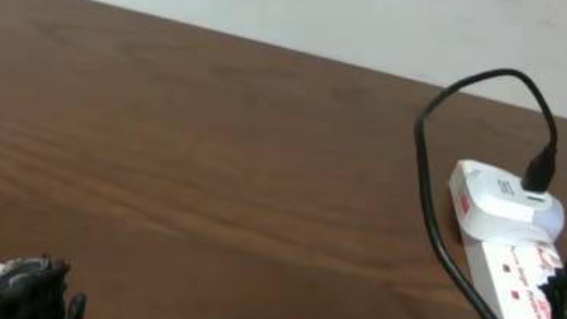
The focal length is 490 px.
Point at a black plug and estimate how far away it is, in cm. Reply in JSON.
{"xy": [540, 170], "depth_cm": 33.3}
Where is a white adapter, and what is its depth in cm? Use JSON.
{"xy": [510, 218], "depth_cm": 32.5}
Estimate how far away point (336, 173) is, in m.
0.405
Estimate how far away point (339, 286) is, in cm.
30.5
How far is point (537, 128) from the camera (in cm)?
55.1
